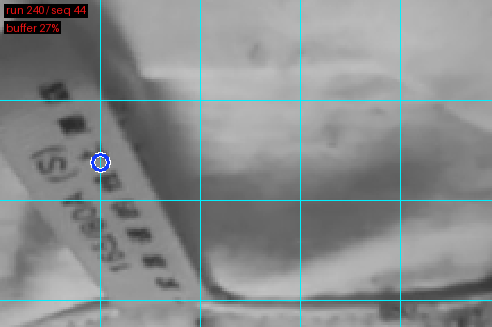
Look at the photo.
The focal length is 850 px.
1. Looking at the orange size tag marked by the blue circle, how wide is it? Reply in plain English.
The breadth of the orange size tag marked by the blue circle is about 1.8 centimeters.
